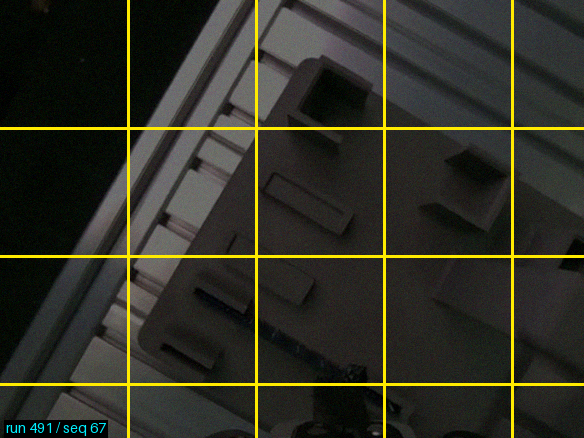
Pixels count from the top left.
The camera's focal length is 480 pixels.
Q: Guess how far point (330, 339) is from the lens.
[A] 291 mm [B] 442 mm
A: [A] 291 mm
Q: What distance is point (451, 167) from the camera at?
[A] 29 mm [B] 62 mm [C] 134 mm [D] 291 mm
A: [D] 291 mm
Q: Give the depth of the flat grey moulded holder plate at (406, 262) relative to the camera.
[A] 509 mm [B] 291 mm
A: [B] 291 mm
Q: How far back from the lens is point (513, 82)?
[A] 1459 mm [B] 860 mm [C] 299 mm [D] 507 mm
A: [C] 299 mm
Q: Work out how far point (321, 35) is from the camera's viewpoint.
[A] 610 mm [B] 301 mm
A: [B] 301 mm
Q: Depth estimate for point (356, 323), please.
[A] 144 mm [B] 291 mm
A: [B] 291 mm
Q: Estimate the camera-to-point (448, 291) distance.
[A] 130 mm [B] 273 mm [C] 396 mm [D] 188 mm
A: [B] 273 mm
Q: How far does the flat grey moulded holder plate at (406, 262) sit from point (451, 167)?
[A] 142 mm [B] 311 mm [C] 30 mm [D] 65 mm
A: [D] 65 mm
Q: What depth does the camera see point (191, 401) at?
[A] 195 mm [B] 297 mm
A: [B] 297 mm
